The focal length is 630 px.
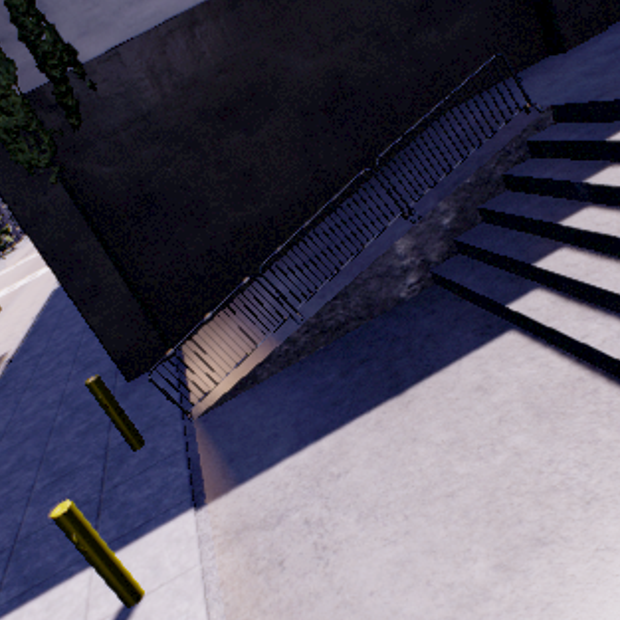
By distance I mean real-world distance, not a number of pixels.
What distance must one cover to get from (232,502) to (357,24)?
8.76m

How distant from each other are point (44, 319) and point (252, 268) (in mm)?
12402

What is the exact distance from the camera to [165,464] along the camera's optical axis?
8043mm

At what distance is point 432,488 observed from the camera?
5403mm

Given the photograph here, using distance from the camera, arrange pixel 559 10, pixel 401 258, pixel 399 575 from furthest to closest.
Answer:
1. pixel 559 10
2. pixel 401 258
3. pixel 399 575

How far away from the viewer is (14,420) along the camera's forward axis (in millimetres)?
12816

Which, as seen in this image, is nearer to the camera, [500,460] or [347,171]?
[500,460]

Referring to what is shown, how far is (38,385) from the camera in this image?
14432 millimetres

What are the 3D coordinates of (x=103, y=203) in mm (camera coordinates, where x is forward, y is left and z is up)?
(11293, 3598, 1823)

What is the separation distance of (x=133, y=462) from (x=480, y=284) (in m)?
5.17

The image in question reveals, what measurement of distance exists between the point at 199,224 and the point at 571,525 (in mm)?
8875

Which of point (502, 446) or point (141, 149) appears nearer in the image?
point (502, 446)

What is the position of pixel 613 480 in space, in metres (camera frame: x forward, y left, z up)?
(4.59, -2.25, -1.27)

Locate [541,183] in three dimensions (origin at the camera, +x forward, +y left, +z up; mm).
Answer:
(8232, -2974, 1592)

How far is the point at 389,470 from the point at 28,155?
307 inches

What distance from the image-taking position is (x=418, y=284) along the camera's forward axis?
9.24 m

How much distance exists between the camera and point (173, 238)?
11716 millimetres

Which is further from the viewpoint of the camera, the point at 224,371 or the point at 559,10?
the point at 559,10

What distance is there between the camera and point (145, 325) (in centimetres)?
1147

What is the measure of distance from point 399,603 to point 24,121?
905cm

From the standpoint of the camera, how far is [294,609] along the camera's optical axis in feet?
16.0

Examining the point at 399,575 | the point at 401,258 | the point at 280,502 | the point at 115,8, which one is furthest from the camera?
the point at 115,8

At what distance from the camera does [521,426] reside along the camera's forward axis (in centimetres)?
559
